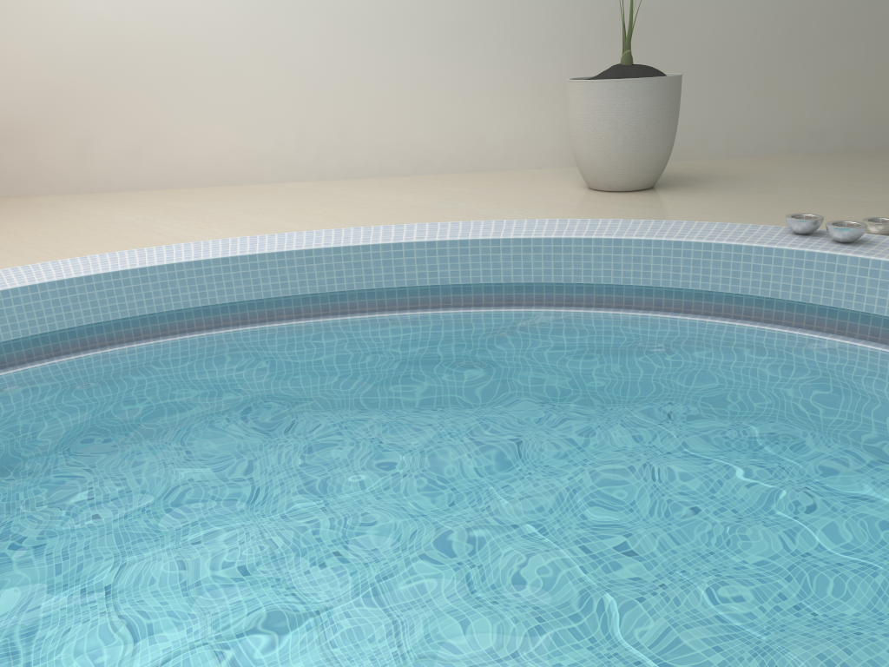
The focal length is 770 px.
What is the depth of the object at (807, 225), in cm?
306.8
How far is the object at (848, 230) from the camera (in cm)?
291.5
